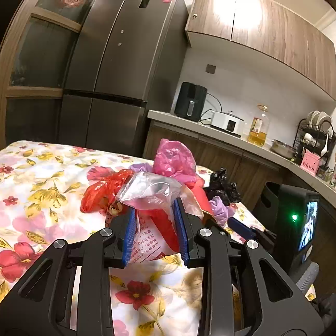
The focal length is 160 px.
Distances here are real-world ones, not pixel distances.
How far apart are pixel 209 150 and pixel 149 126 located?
415 mm

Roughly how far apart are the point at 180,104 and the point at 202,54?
0.648 meters

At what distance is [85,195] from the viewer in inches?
8.76

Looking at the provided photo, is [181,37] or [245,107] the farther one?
[245,107]

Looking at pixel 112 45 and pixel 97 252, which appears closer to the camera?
pixel 97 252

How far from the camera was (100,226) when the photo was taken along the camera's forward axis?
20.8cm

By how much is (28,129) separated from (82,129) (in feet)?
1.547

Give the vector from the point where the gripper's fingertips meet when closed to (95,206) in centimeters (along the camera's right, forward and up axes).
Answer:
(-10.8, 10.3, -3.3)

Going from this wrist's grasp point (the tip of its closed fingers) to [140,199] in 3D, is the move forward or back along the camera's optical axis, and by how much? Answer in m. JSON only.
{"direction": "back", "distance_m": 0.024}

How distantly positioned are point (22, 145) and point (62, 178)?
0.874ft

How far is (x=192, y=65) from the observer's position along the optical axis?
4.168ft

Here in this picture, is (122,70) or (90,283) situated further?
(122,70)

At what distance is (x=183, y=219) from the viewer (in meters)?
0.091

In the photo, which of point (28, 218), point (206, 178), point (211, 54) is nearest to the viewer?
point (28, 218)

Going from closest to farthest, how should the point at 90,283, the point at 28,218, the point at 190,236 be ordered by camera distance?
the point at 90,283, the point at 190,236, the point at 28,218

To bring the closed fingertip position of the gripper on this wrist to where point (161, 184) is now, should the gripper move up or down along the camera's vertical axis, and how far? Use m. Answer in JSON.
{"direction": "up", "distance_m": 0.020}

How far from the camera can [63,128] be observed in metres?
0.996

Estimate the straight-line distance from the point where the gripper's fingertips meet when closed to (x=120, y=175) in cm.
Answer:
14.4

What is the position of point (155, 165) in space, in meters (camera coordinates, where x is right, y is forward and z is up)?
(-0.024, 0.303, 0.005)

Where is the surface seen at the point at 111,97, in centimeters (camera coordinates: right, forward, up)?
(-33.9, 83.9, 42.6)

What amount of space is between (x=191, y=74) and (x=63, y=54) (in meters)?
1.172

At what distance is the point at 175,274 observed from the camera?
0.177m

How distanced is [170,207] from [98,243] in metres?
0.058

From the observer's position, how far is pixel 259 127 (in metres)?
1.090

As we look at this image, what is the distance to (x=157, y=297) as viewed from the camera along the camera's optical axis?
0.139 metres

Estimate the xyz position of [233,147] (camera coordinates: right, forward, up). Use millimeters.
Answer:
(397, 890, 122)

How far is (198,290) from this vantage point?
0.161 m
